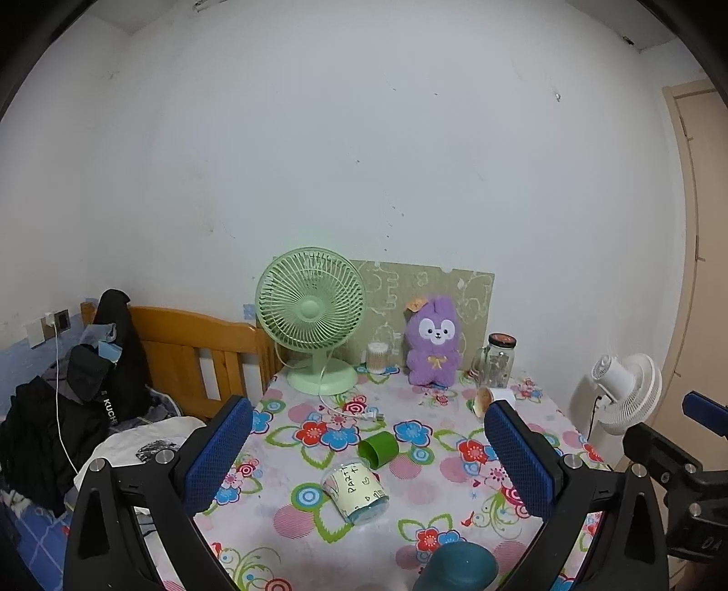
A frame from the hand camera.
From the camera, which is not to the left of the other, the pale green fan or the purple plush? the purple plush
Which way, leftward or rightward in the camera's view, must the purple plush be slid to knock into the pale green fan? leftward
